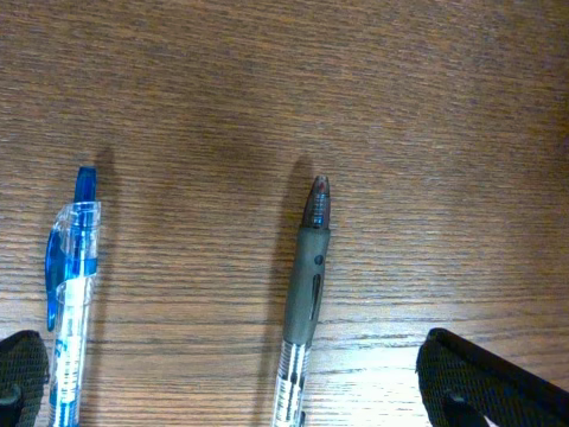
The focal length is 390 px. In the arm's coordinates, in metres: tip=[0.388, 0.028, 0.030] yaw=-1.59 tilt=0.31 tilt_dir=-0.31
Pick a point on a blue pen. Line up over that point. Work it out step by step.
Blue pen: pixel (74, 239)
Going straight down, the gripper lands at: (225, 292)
Gap right in the picture ≈ -0.046 m
Gap up in the picture ≈ 0.021 m
Picture right, in the arm's axes = (cos(yaw), sin(yaw)) = (cos(-1.59), sin(-1.59)) = (-0.019, -1.000)
Picture up, in the arm's axes = (-sin(yaw), cos(yaw)) = (1.000, -0.019)
Move = gap right × picture right + gap up × picture up = -0.046 × (-0.019, -1.000) + 0.021 × (1.000, -0.019) = (0.022, 0.046) m
New position = tip + move = (0.388, 0.028) + (0.022, 0.046) = (0.410, 0.074) m
Length of the move = √(0.022² + 0.046²) = 0.051 m
Lined up already (within 0.02 m)? 0.051 ≥ 0.02, so no
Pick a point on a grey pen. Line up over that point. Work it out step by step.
Grey pen: pixel (307, 274)
Going straight down, the gripper lands at: (225, 292)
Gap right in the picture ≈ 0.026 m
Gap up in the picture ≈ 0.008 m
Picture right, in the arm's axes = (cos(yaw), sin(yaw)) = (cos(-1.59), sin(-1.59)) = (-0.019, -1.000)
Picture up, in the arm's axes = (-sin(yaw), cos(yaw)) = (1.000, -0.019)
Move = gap right × picture right + gap up × picture up = 0.026 × (-0.019, -1.000) + 0.008 × (1.000, -0.019) = (0.008, -0.026) m
New position = tip + move = (0.388, 0.028) + (0.008, -0.026) = (0.396, 0.002) m
Length of the move = √(0.008² + (-0.026)²) = 0.027 m
Lined up already (within 0.02 m)? 0.027 ≥ 0.02, so no
